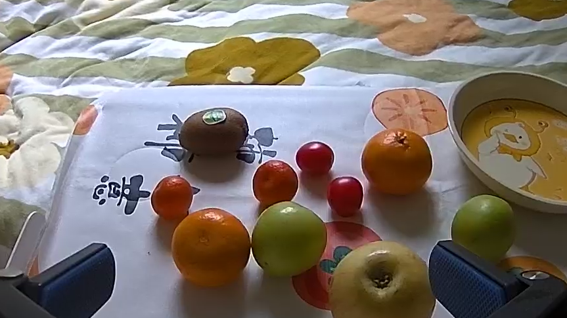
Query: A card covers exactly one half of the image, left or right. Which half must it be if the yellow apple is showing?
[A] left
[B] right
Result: [A]
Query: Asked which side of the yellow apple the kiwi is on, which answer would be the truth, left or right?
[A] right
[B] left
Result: [B]
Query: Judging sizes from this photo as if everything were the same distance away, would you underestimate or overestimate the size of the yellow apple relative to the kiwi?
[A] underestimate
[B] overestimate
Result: [B]
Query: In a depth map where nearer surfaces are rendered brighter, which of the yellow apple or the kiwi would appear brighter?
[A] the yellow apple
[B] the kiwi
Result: [A]
